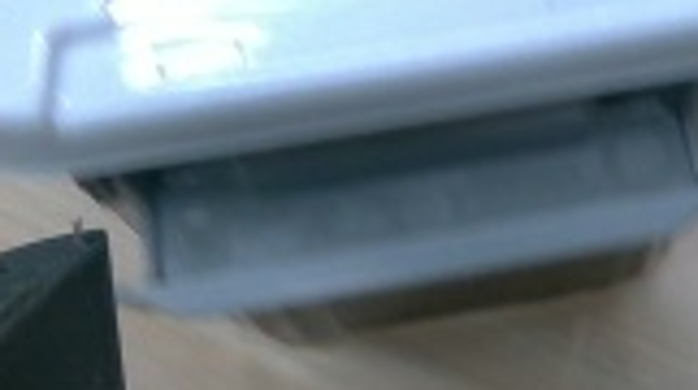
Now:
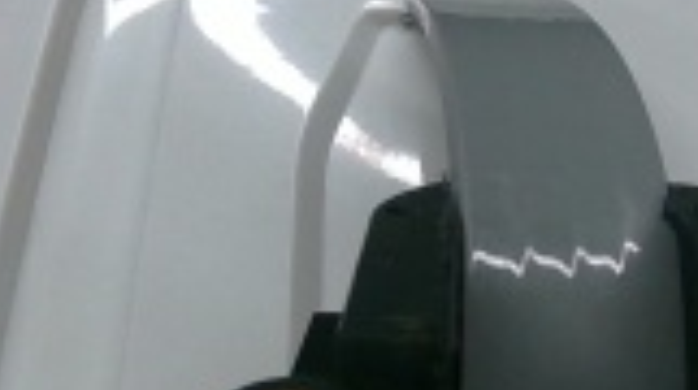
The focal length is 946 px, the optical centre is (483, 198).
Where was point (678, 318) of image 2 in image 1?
out of view
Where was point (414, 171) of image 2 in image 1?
out of view
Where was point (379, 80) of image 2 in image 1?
out of view
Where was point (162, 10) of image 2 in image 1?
out of view
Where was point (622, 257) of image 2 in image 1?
out of view
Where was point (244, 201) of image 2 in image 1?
out of view
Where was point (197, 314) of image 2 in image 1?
out of view
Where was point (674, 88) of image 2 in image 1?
out of view
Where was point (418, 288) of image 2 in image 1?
on the gripper
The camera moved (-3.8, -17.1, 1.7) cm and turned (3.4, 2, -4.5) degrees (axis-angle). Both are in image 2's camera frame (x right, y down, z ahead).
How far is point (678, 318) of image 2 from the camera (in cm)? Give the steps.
Same point in image 1: out of view, so can't triangulate
Depth by eye ≈ 8.9 cm
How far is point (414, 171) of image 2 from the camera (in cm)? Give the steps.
Same point in image 1: out of view, so can't triangulate
Depth by eye ≈ 15.8 cm
